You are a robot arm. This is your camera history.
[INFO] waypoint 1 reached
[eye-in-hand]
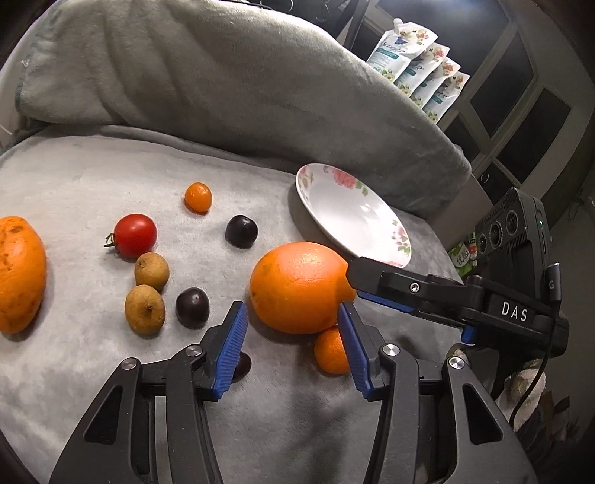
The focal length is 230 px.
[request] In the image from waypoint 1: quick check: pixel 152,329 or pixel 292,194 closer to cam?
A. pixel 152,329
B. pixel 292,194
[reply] A
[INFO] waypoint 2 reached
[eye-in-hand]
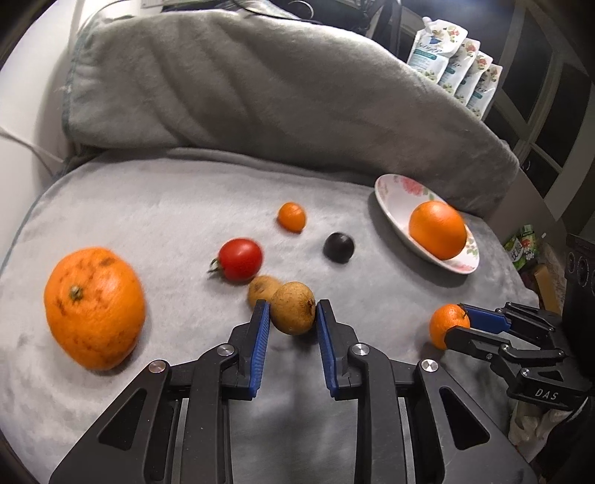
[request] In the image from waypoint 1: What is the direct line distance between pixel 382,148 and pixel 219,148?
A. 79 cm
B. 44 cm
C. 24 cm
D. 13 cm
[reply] C
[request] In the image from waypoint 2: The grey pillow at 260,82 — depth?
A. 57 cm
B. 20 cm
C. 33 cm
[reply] B
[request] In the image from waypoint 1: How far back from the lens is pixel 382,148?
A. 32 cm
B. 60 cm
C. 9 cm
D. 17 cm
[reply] A
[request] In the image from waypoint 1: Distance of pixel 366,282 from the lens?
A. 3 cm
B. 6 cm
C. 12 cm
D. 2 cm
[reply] C
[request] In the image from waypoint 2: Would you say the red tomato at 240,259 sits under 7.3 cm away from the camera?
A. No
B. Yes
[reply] A
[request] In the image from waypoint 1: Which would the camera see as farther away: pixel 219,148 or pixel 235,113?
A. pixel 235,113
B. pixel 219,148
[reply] B
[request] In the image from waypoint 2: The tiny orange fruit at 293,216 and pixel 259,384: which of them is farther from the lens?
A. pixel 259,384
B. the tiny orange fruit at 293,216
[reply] B
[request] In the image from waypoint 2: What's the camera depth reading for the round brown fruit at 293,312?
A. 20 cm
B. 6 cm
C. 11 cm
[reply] C
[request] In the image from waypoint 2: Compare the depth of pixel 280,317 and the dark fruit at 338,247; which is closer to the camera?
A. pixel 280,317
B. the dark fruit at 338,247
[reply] A
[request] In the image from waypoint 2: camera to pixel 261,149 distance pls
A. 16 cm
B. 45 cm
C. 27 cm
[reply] C
